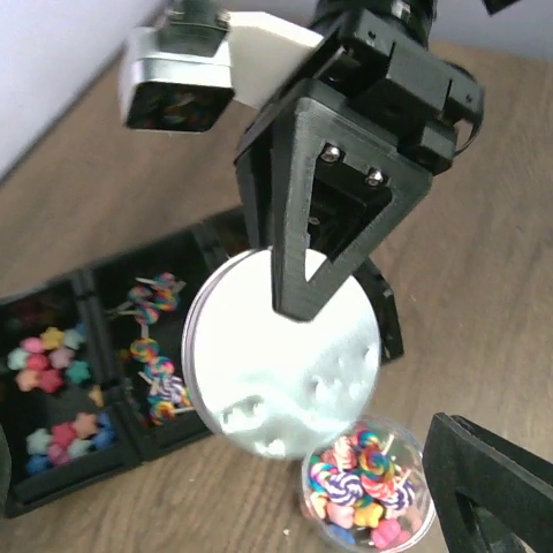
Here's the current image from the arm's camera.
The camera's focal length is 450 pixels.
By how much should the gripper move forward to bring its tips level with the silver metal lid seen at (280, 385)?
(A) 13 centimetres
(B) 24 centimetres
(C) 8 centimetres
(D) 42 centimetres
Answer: (C)
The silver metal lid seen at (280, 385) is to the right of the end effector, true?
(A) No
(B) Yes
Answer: (B)
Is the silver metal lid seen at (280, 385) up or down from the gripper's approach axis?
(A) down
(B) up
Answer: (A)
